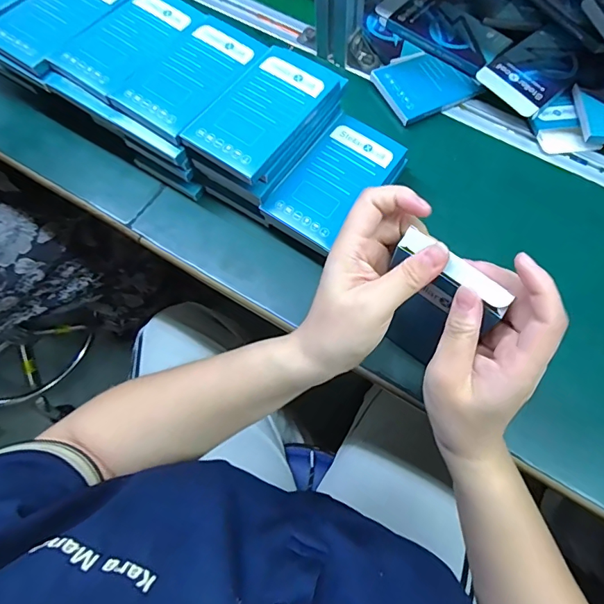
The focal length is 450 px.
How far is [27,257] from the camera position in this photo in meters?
0.643

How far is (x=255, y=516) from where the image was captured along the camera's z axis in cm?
30.3

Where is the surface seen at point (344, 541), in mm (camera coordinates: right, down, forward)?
(30, 151, 304)

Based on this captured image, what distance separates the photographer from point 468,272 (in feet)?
0.866

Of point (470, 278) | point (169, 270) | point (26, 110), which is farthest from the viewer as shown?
point (169, 270)

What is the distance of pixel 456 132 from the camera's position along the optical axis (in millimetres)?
473

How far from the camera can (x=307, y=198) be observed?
1.330 ft

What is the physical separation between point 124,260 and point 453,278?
1.863 feet

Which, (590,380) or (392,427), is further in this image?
(392,427)

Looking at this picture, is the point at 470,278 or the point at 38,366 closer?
the point at 470,278

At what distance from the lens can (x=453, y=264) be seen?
0.877ft

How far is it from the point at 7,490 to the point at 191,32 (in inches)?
15.60

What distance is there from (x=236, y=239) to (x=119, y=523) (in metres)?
0.249

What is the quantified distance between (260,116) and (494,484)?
1.110 ft

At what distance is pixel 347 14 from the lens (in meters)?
0.442

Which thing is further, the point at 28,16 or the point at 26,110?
the point at 26,110

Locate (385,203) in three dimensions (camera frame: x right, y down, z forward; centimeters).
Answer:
(5.3, -6.3, 26.9)

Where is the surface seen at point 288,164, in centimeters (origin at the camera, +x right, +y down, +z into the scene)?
(-1.1, -12.9, 40.5)

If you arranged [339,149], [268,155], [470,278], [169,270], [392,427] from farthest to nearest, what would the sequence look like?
[169,270], [392,427], [339,149], [268,155], [470,278]

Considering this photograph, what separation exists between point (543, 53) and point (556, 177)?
15.4 cm

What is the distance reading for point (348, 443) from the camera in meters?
0.648

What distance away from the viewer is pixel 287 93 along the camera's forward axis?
1.275 feet

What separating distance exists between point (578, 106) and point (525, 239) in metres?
0.170
